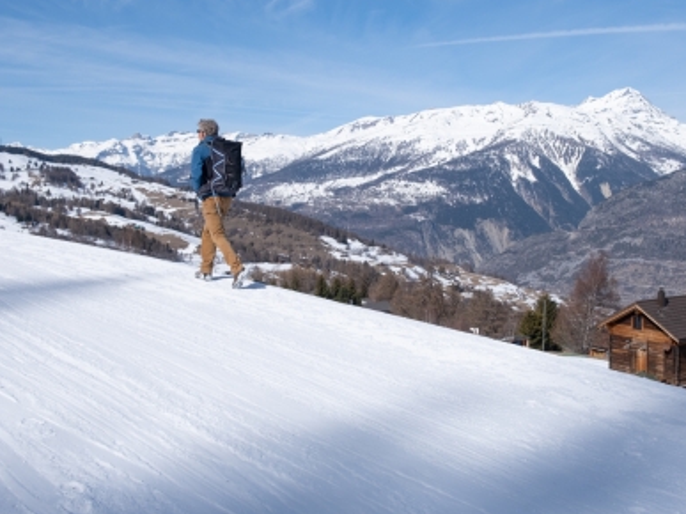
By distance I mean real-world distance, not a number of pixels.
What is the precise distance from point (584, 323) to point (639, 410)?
5427 centimetres

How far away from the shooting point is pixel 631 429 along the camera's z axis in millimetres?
5129

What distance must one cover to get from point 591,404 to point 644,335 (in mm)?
28531

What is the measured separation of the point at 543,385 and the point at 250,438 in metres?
3.07

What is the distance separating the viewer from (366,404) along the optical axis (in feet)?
17.4

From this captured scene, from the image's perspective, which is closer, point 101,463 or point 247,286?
point 101,463

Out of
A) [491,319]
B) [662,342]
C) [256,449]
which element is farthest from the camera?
[491,319]

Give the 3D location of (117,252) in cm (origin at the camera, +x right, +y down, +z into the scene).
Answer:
(-463, -11, 1402)

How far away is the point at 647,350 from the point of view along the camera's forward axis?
102 ft

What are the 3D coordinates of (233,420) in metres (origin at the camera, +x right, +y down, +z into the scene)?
(-0.75, 1.13, 4.68)

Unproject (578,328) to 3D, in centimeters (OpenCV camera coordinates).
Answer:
(2069, 627, 5745)

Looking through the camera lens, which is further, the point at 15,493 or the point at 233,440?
the point at 233,440

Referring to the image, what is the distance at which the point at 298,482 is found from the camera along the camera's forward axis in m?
3.82

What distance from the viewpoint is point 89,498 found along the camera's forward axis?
11.3 ft

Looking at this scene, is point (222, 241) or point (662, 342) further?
point (662, 342)

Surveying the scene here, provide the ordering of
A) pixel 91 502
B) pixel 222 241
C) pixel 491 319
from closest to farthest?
pixel 91 502 < pixel 222 241 < pixel 491 319

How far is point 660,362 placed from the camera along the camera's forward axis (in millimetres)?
30617

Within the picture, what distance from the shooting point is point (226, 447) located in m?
4.22

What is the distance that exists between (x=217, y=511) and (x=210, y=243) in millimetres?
7149

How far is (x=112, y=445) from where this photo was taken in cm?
411

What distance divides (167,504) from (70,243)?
1262cm

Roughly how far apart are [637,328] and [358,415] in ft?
99.2

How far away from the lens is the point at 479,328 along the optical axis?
2879 inches
